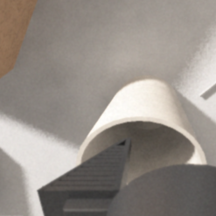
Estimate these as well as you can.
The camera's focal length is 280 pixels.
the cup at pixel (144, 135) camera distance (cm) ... 26.7
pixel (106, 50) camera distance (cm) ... 24.6
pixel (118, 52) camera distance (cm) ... 24.5
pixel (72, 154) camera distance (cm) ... 30.8
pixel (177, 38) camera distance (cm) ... 23.0
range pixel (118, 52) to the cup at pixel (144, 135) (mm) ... 82
